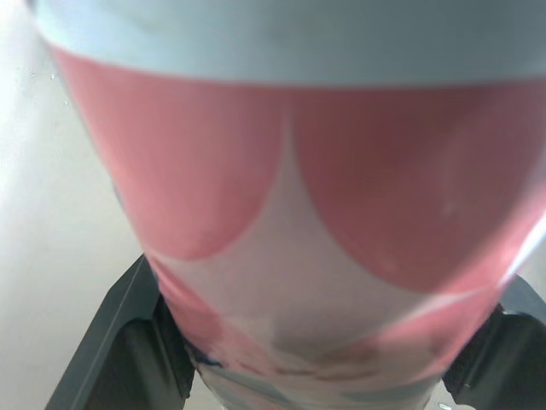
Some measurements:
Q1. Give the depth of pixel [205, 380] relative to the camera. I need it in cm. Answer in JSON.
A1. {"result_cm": 7.1}

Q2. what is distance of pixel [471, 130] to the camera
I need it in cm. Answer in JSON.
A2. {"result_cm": 4.8}

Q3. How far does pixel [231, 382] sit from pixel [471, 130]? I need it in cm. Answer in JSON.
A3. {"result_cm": 6.0}

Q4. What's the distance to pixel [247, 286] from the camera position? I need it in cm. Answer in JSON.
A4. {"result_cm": 5.6}

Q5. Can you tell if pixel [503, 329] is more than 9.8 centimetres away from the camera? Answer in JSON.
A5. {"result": false}

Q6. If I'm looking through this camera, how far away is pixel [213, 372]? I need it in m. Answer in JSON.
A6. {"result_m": 0.065}

